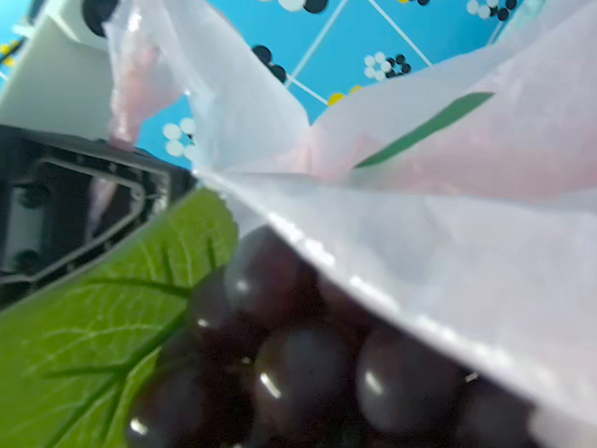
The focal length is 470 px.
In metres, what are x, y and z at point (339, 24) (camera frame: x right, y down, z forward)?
(0.055, -0.248, 0.607)

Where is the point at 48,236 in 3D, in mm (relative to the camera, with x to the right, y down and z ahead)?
(-86, 2, 209)

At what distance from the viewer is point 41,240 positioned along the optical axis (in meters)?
0.210

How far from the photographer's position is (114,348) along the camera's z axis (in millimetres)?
119

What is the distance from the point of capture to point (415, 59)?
61.9cm

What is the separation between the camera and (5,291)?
8.13 inches

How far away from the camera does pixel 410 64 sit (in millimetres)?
622

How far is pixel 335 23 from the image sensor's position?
60.7cm

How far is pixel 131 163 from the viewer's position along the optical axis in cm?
18.6

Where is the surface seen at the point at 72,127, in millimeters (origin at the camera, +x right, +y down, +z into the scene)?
(-94, -42, 240)

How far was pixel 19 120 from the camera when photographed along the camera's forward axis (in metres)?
0.231

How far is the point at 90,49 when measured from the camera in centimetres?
23.2

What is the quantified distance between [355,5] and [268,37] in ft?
0.392

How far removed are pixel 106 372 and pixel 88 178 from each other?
0.111m
